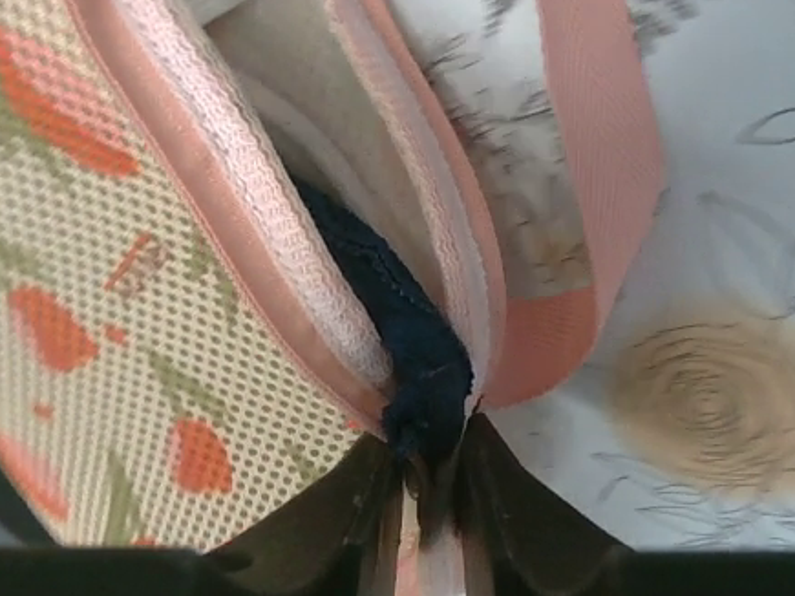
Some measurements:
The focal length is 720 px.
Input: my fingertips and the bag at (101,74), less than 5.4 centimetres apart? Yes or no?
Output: no
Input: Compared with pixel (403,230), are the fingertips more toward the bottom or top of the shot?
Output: bottom
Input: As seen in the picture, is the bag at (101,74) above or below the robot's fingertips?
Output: above
